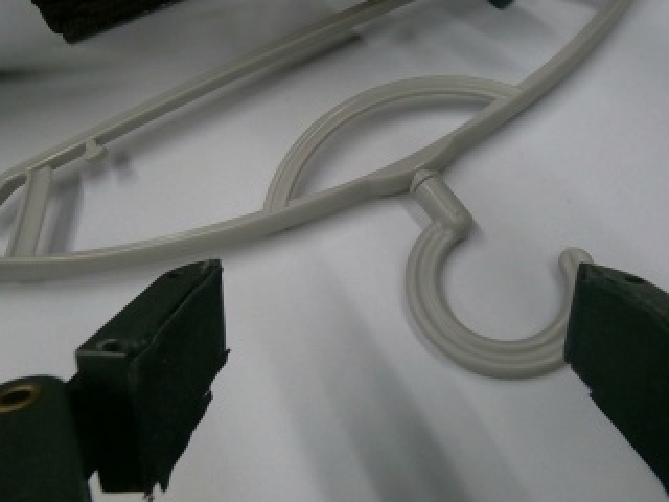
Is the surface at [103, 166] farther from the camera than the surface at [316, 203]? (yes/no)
yes
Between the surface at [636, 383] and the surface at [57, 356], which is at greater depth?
the surface at [57, 356]
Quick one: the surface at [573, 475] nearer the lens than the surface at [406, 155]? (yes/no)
yes
